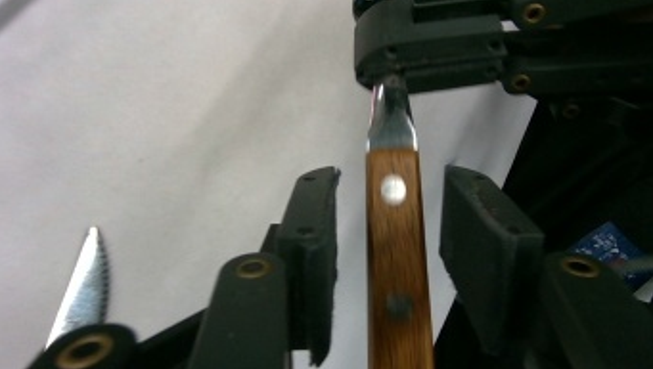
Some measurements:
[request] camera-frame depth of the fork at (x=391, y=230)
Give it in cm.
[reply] 9.9 cm
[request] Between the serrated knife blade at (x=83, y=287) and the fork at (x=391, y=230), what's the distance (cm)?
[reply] 12.1 cm
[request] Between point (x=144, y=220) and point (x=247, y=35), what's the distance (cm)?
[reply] 9.3 cm
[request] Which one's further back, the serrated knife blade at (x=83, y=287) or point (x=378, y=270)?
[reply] The serrated knife blade at (x=83, y=287)
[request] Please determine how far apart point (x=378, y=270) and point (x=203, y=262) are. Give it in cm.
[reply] 9.2 cm
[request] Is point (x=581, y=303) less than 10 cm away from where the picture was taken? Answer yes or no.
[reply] Yes
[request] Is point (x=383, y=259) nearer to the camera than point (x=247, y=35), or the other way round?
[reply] Point (x=383, y=259)
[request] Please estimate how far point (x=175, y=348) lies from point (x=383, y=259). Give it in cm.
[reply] 4.8 cm
